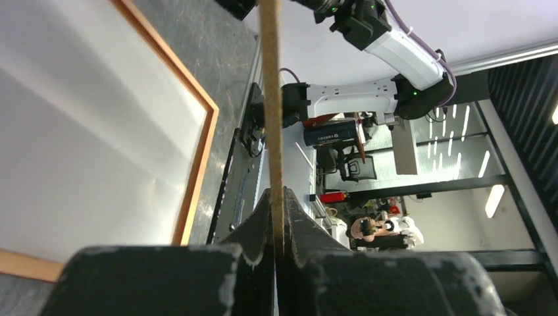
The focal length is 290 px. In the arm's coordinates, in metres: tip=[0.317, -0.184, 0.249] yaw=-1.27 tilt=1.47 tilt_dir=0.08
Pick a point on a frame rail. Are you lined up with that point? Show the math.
Frame rail: at (197, 164)
Going straight down, the gripper lands at: (17, 232)
Gap right in the image ≈ 0.198 m
Gap up in the image ≈ 0.144 m
Image right, in the arm's axes = (cos(yaw), sin(yaw)) = (cos(-1.27), sin(-1.27)) = (0.296, -0.955)
Image up, in the arm's axes = (-sin(yaw), cos(yaw)) = (0.955, 0.296)
Move = gap right × image right + gap up × image up = 0.198 × (0.296, -0.955) + 0.144 × (0.955, 0.296) = (0.196, -0.146) m
New position = tip + move = (0.317, -0.184) + (0.196, -0.146) = (0.513, -0.330) m
Length of the move = √(0.196² + (-0.146)²) = 0.244 m
Lined up (within 0.02 m)? 0.244 ≥ 0.02, so no
